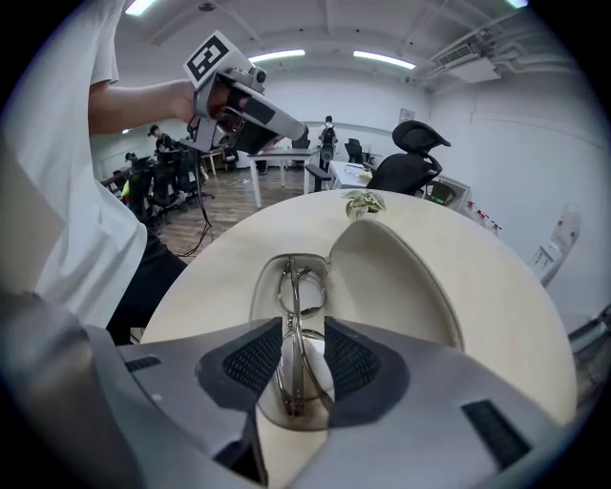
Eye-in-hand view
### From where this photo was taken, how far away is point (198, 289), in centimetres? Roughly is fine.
17 centimetres

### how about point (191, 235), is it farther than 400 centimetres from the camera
no

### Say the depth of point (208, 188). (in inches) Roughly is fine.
111 inches

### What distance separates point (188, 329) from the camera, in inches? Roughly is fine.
5 inches

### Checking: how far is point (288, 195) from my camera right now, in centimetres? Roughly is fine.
253 centimetres

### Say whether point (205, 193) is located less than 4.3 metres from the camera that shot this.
yes

